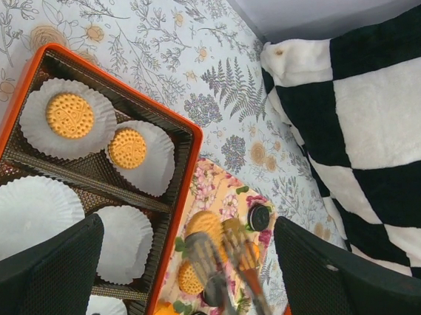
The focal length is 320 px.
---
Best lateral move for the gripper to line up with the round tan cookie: left.
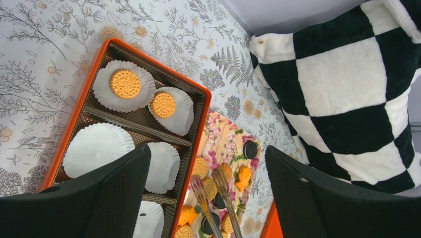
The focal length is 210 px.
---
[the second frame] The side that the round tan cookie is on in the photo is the left.
